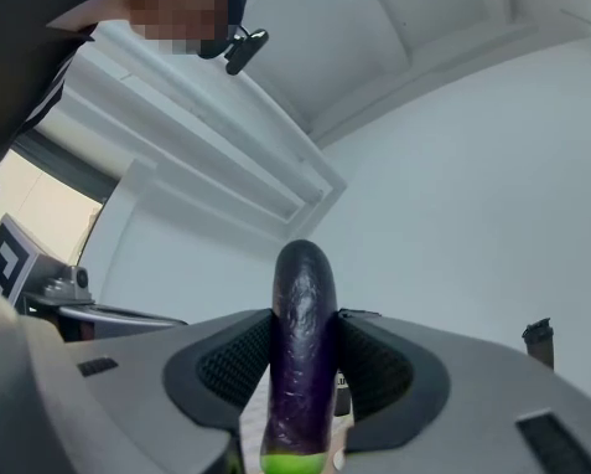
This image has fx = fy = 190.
What's the 3D distance the spot at (x=177, y=228) to the spot at (x=384, y=375)?
A) 4.776 meters B) 0.456 meters C) 2.183 meters D) 0.997 meters
Answer:
D)
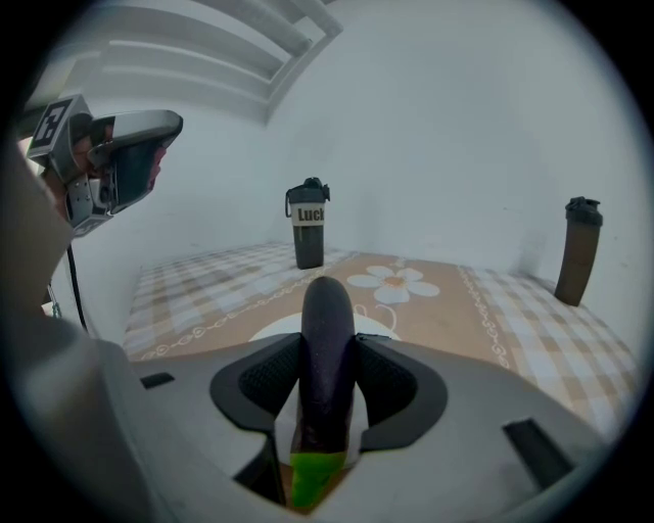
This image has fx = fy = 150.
What's the 3D distance the spot at (x=326, y=123) to the spot at (x=291, y=256)?
A) 0.550 meters B) 0.990 meters C) 3.209 meters D) 1.783 meters
Answer:
A)
